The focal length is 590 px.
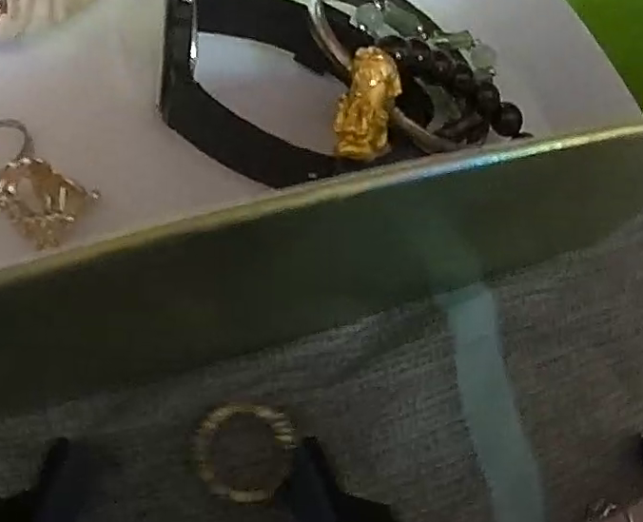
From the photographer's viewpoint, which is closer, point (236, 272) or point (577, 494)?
point (236, 272)

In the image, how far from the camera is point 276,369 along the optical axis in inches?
4.98

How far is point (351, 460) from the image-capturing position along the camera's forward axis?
0.407 feet

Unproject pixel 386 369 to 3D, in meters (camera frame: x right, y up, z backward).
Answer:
(0.015, -0.024, -0.133)

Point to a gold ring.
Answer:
[246,456]

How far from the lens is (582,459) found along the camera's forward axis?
0.14 m

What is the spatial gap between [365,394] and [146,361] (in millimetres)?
52

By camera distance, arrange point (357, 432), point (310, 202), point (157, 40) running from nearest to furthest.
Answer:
1. point (310, 202)
2. point (357, 432)
3. point (157, 40)

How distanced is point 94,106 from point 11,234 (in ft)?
0.14

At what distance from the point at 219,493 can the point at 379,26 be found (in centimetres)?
12.6

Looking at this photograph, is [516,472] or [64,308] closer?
[64,308]

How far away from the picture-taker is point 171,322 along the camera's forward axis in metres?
0.09

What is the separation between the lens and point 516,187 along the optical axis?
0.09 metres

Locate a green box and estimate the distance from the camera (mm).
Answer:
[32, 328], 65 mm

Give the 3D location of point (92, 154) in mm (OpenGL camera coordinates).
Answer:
(-56, 28, -137)

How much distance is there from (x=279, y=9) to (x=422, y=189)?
94 millimetres

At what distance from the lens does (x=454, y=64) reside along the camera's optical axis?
0.14m

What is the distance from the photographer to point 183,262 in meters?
0.07

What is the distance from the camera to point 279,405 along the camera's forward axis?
12.4 cm
